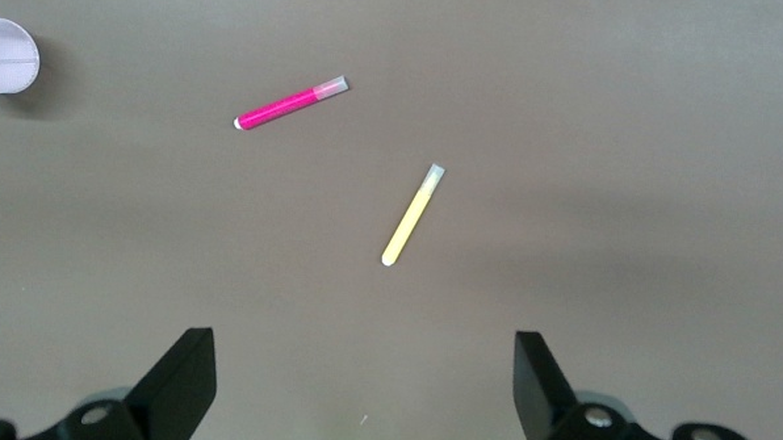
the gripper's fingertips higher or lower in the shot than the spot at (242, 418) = higher
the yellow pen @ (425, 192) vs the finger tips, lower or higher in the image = higher
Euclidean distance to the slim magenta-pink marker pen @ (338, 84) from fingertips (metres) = 0.425
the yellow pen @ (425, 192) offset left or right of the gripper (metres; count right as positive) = +0.039
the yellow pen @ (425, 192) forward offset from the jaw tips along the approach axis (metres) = 0.419
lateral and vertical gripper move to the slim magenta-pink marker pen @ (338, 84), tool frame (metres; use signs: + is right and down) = (-0.058, -0.094)
